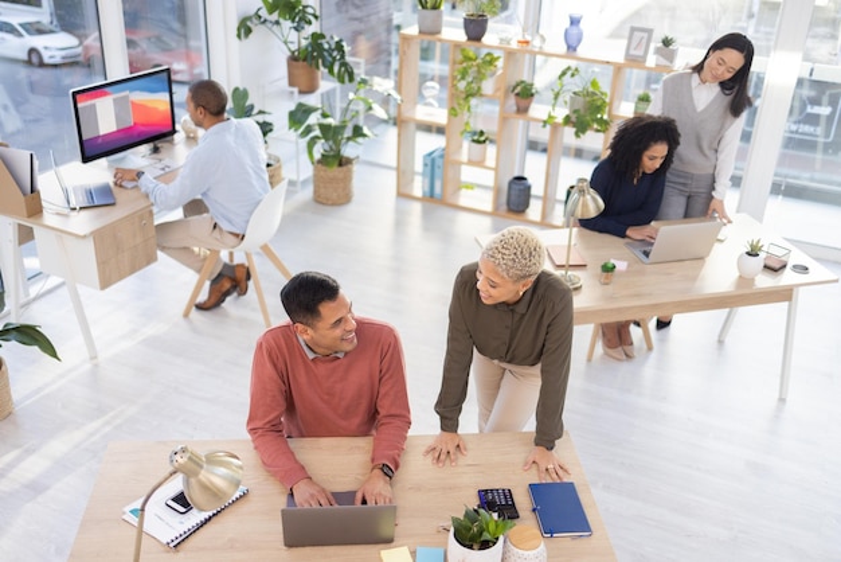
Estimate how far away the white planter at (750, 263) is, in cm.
361.5
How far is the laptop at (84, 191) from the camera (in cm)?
402.7
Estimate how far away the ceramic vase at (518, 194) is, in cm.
576.2
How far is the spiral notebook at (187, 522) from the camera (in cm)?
215.6
